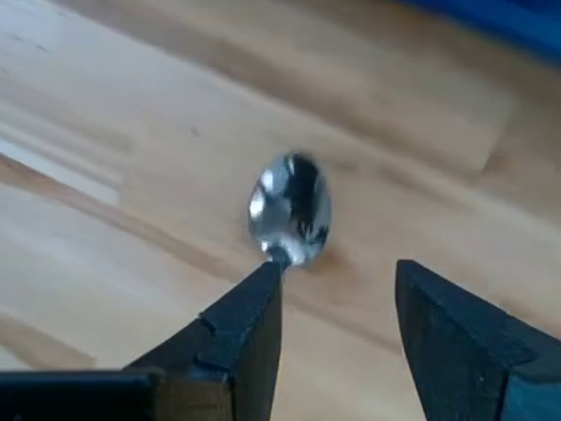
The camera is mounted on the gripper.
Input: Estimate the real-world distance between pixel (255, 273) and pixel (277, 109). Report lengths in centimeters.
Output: 13.7 centimeters
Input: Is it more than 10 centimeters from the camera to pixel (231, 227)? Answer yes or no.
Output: Yes
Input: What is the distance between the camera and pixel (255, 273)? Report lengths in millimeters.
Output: 96 millimeters
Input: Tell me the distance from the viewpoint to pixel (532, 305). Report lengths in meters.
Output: 0.212 meters
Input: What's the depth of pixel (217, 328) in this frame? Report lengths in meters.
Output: 0.070 meters
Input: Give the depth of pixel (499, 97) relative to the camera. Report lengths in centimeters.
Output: 19.5 centimeters
